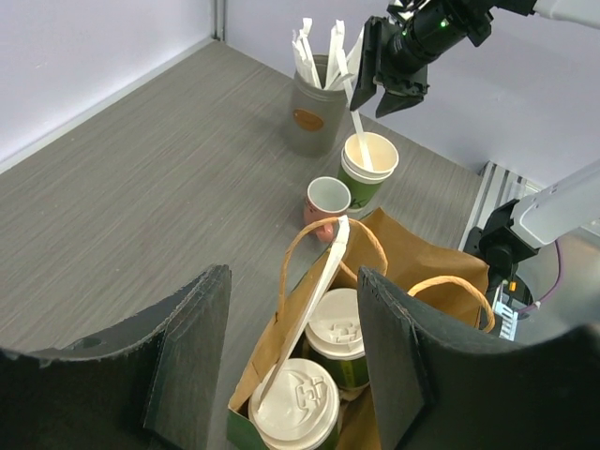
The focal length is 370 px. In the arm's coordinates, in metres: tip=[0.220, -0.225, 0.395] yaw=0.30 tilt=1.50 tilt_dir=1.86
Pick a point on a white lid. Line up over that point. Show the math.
White lid: at (296, 414)
Going straight down, the gripper lands at: (265, 366)
Offset right in the image ≈ 0.039 m
Offset up in the image ≈ -0.014 m
Image right, in the arm's axes = (cos(yaw), sin(yaw)) = (cos(0.30), sin(0.30)) = (0.955, 0.296)
Image up, in the arm's axes = (-sin(yaw), cos(yaw)) = (-0.296, 0.955)
Move = offset right × image right + offset up × image up = 0.039 × (0.955, 0.296) + (-0.014) × (-0.296, 0.955) = (0.041, -0.002) m
New position = tip + move = (0.220, -0.225) + (0.041, -0.002) = (0.261, -0.227) m
Distance to move = √(0.041² + (-0.002)²) = 0.041 m
Lined up to begin with (within 0.02 m)? 0.041 ≥ 0.02, so no
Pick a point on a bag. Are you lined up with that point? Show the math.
Bag: at (415, 262)
Going straight down, the gripper lands at: (265, 366)
Offset right in the image ≈ 0.134 m
Offset up in the image ≈ 0.100 m
Image right, in the arm's axes = (cos(yaw), sin(yaw)) = (cos(0.30), sin(0.30)) = (0.955, 0.296)
Image up, in the arm's axes = (-sin(yaw), cos(yaw)) = (-0.296, 0.955)
Move = offset right × image right + offset up × image up = 0.134 × (0.955, 0.296) + 0.100 × (-0.296, 0.955) = (0.098, 0.135) m
New position = tip + move = (0.220, -0.225) + (0.098, 0.135) = (0.318, -0.090) m
Distance to move = √(0.098² + 0.135²) = 0.167 m
Lined up (within 0.02 m)? 0.167 ≥ 0.02, so no
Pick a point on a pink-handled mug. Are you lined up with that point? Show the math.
Pink-handled mug: at (328, 194)
Going straight down, the gripper lands at: (265, 366)
Offset right in the image ≈ 0.097 m
Offset up in the image ≈ 0.308 m
Image right, in the arm's axes = (cos(yaw), sin(yaw)) = (cos(0.30), sin(0.30)) = (0.955, 0.296)
Image up, in the arm's axes = (-sin(yaw), cos(yaw)) = (-0.296, 0.955)
Move = offset right × image right + offset up × image up = 0.097 × (0.955, 0.296) + 0.308 × (-0.296, 0.955) = (0.001, 0.323) m
New position = tip + move = (0.220, -0.225) + (0.001, 0.323) = (0.221, 0.098) m
Distance to move = √(0.001² + 0.323²) = 0.323 m
Lined up (within 0.02 m)? 0.323 ≥ 0.02, so no
